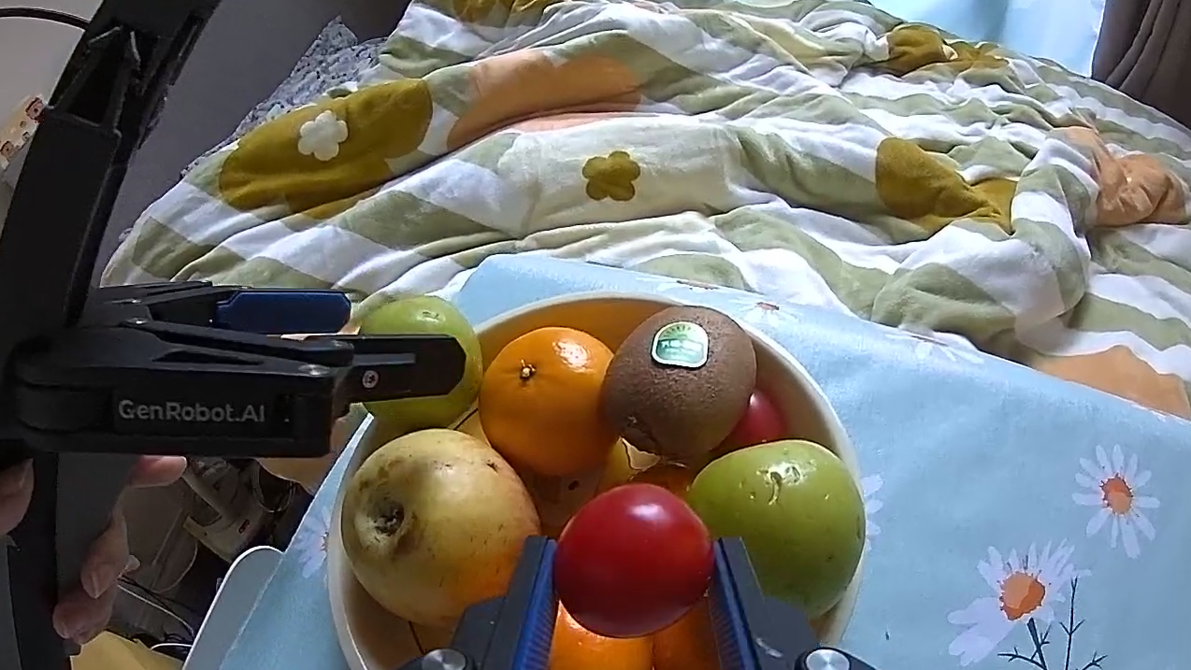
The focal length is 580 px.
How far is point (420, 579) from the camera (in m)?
0.166
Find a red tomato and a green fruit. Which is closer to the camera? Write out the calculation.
Red tomato: at (635, 559), depth ~ 10.8 cm
Green fruit: at (791, 500), depth ~ 14.7 cm
Compare the depths: 10.8 < 14.7
Answer: red tomato
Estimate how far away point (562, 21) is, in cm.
69.1
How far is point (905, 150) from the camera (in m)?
0.530
